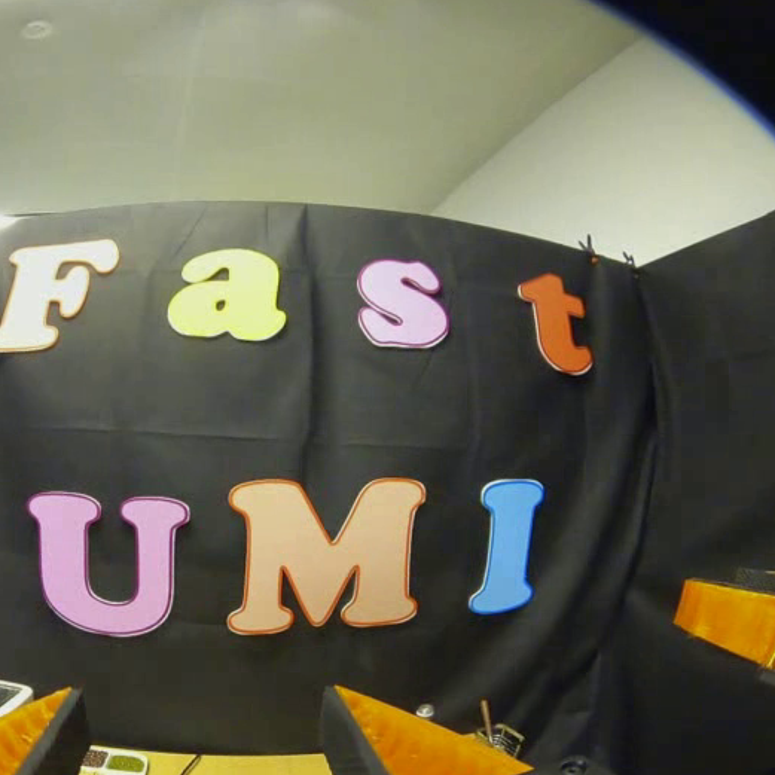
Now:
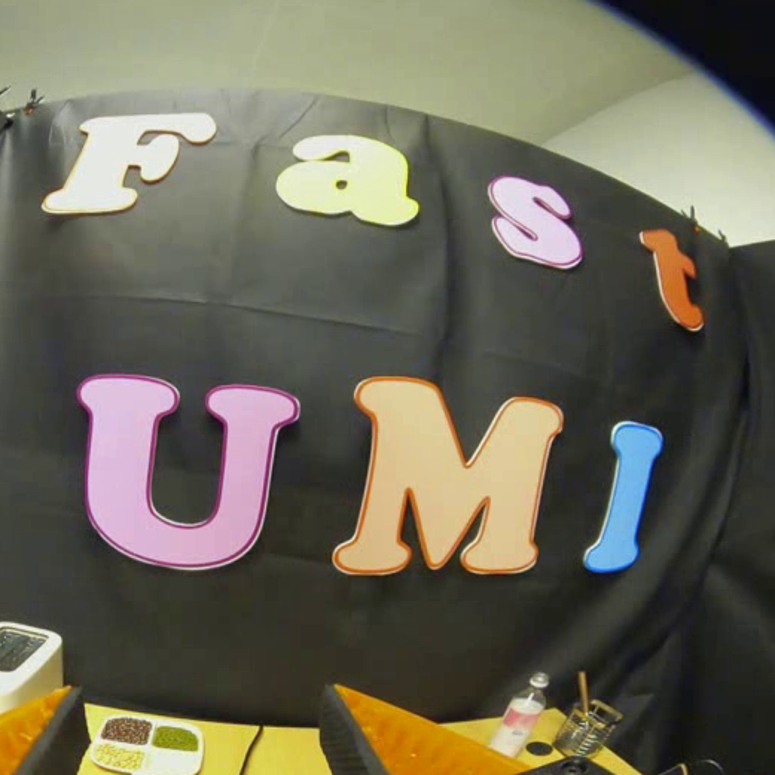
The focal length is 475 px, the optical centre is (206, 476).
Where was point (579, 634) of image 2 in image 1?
[487, 664]
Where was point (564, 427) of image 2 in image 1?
[428, 497]
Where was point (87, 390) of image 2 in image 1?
[33, 505]
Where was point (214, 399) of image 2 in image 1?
[126, 508]
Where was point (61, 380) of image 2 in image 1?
[15, 495]
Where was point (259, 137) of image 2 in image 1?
[154, 262]
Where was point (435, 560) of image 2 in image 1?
[316, 619]
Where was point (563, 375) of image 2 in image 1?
[425, 451]
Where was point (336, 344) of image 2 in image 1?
[218, 455]
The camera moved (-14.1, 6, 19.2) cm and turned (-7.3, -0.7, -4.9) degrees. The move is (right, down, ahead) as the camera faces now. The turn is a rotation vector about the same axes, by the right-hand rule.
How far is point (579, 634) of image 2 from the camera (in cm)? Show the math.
Same point in image 1: (487, 664)
Lens distortion: too large to triangulate
Estimated depth ≈ 59.4 cm
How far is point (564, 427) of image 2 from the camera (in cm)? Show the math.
Same point in image 1: (428, 497)
Lens distortion: too large to triangulate
Estimated depth ≈ 56.5 cm
